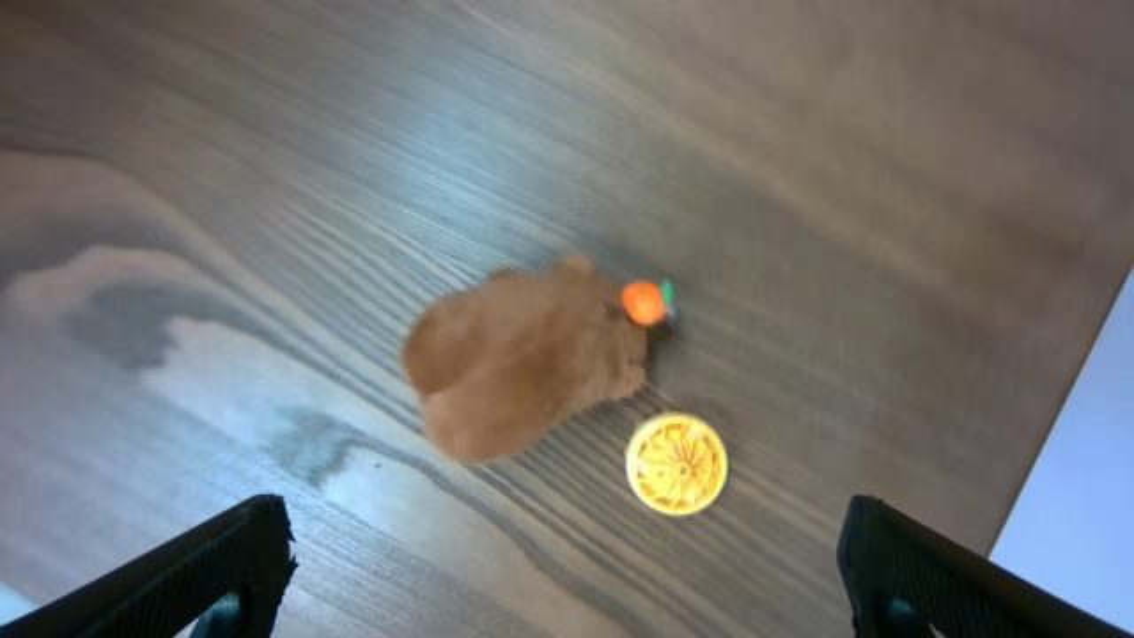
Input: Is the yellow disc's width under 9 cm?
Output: Yep.
